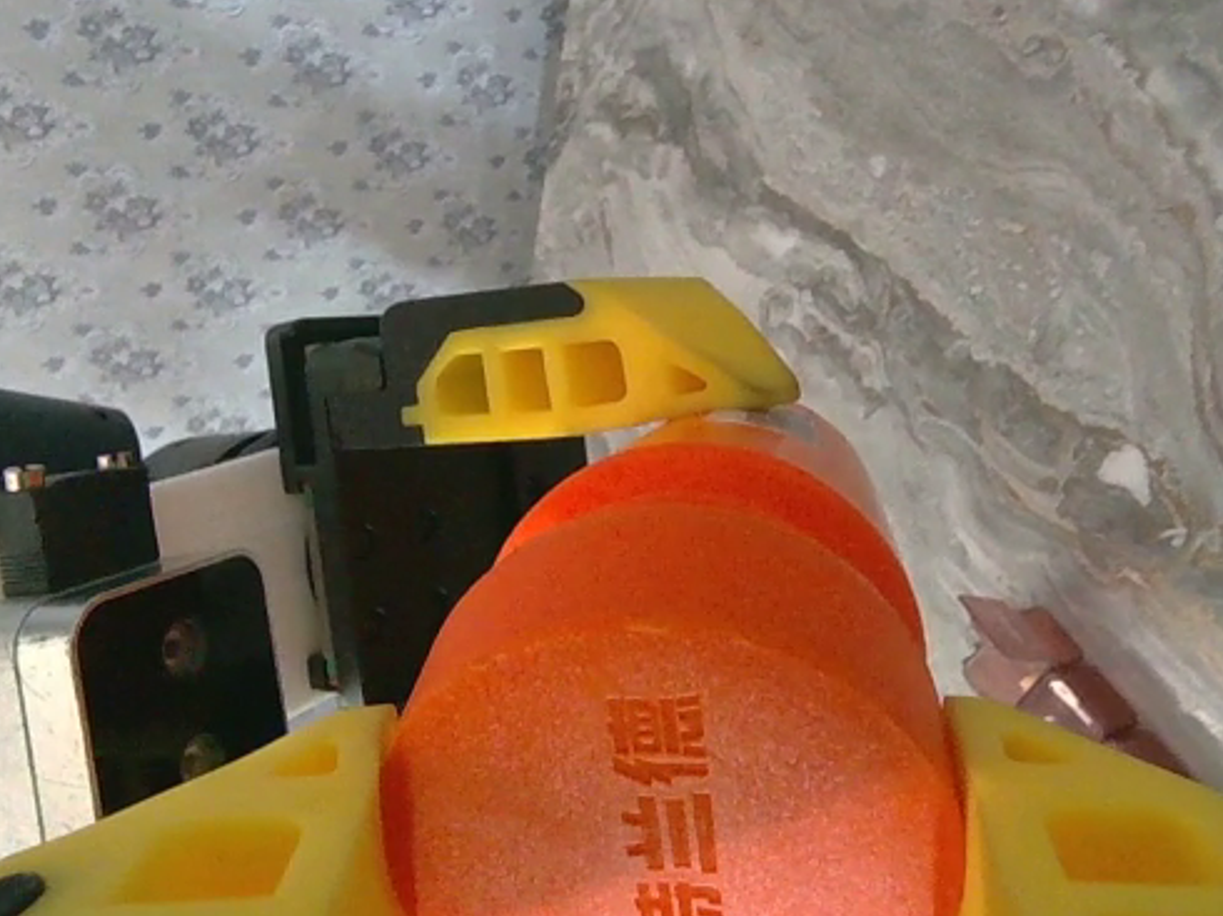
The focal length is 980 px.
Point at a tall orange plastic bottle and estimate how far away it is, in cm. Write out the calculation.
Location: (667, 777)
Opposite edges: (397, 743), (934, 691)
Apparent size = √((934 − 397)² + (743 − 691)²) = 540 px
Actual size ≈ 4.6 cm
Depth = focal length × actual size / apparent size = 980 × 4.6 / 540 = 8.3 cm
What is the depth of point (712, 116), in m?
0.558
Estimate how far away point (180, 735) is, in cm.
14.2
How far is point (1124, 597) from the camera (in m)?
0.349
